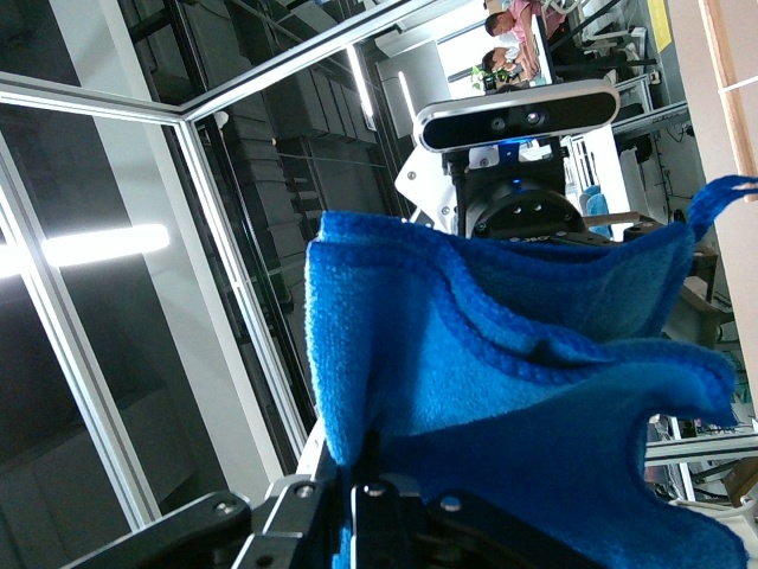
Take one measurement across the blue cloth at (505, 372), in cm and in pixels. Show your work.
Real size ≈ 12.4 cm
Opposite edges: (313, 372), (732, 372)
Size in the image = 732 − 313 = 419 px
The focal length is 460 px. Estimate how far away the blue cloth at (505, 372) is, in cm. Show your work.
Distance = focal length × real size / size in the image = 460 × 12.4 / 419 = 13.6 cm
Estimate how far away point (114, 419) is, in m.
0.808
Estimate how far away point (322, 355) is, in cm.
13.1
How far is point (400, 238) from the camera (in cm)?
12.4
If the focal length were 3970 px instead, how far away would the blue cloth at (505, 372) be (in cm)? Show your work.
Distance = focal length × real size / size in the image = 3970 × 12.4 / 419 = 117.5 cm
